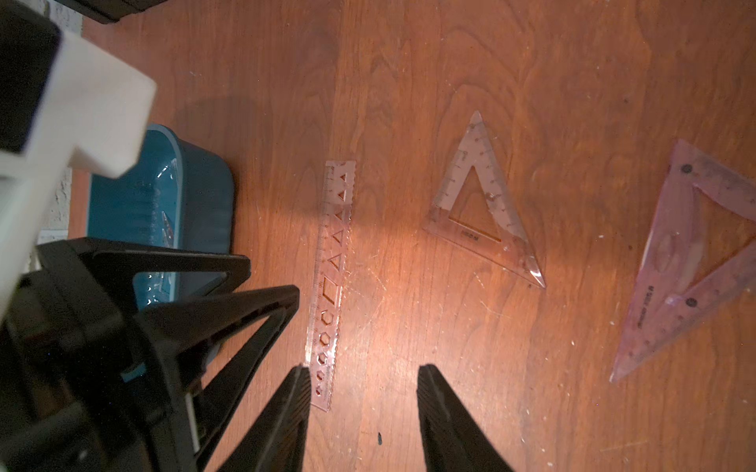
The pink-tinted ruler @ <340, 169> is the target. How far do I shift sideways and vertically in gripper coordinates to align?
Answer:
left by 2.7 cm, up by 3.1 cm
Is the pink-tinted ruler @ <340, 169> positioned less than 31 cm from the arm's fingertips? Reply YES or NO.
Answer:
YES
